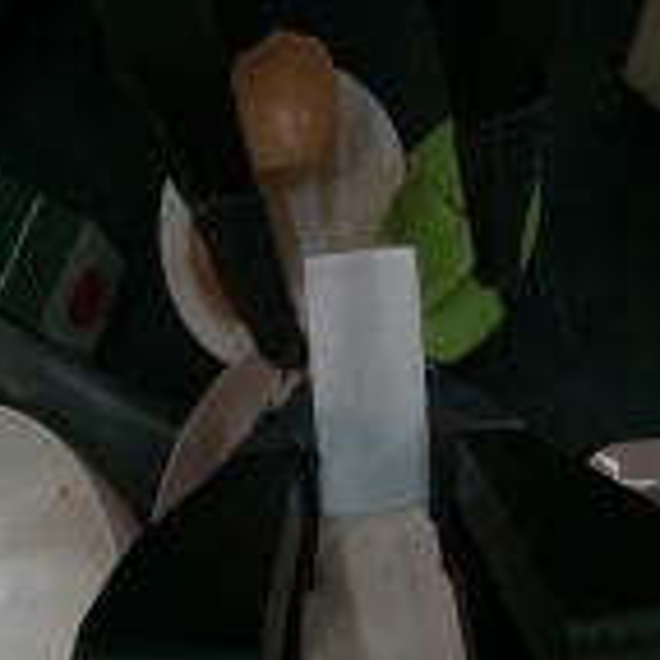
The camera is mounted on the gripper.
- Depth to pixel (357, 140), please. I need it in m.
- Around 0.303m.
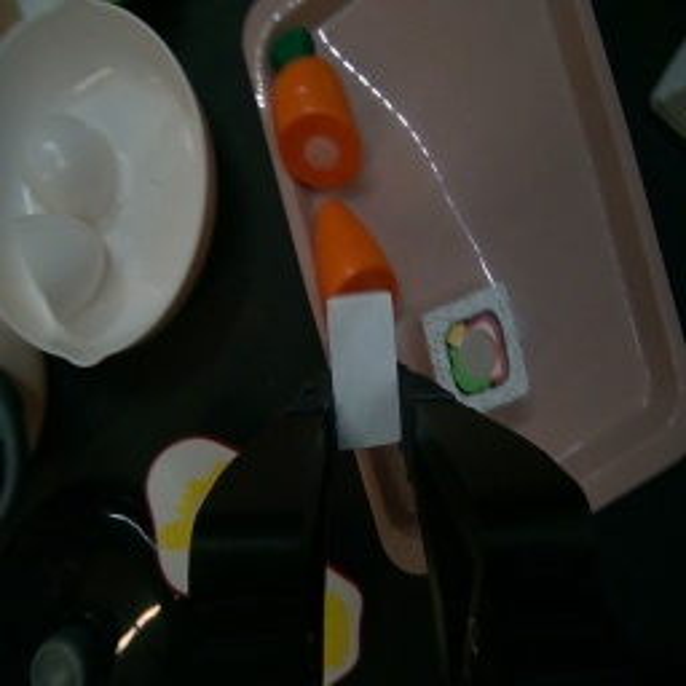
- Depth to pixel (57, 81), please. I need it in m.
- Around 0.202m.
